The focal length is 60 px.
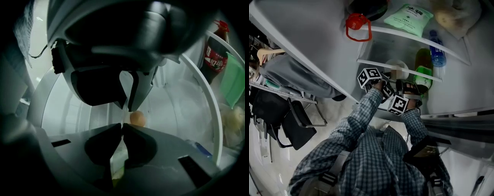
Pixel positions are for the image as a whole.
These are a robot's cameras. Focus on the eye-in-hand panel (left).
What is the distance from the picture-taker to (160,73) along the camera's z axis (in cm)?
23.3

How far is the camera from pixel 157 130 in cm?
26.2

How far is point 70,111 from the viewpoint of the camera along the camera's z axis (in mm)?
153

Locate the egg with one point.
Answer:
[138,118]

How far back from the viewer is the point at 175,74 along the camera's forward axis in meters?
0.23

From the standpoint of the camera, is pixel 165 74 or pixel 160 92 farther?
pixel 160 92

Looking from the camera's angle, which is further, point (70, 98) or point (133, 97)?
point (70, 98)

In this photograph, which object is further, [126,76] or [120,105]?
[126,76]

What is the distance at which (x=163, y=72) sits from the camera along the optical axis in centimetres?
22.5

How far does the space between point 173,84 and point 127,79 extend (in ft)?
0.95

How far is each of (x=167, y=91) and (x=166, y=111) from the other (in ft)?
0.40

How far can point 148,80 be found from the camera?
7.9cm

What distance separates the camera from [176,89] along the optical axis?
0.27m

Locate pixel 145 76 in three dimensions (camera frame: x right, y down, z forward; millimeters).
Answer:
(31, -27, 73)

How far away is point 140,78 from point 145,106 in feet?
1.01

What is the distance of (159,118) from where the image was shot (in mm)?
277

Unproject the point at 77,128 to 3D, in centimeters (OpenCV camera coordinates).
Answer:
(-15.4, 10.8, 15.5)
